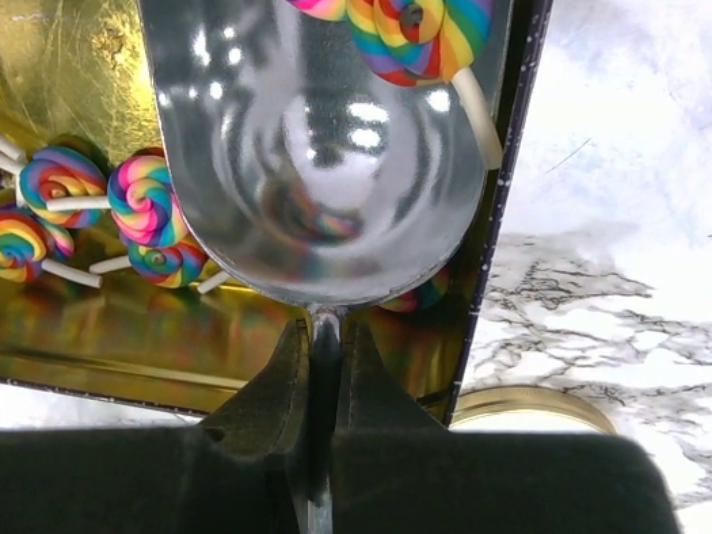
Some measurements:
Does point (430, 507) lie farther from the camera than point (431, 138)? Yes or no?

no

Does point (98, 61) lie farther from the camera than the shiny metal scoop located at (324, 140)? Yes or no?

yes

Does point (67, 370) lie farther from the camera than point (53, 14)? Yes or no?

yes

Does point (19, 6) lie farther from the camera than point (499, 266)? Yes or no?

no

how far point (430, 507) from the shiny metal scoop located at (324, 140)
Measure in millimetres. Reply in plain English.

Roughly 77 millimeters in a straight line.

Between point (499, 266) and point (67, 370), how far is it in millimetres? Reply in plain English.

~140 millimeters

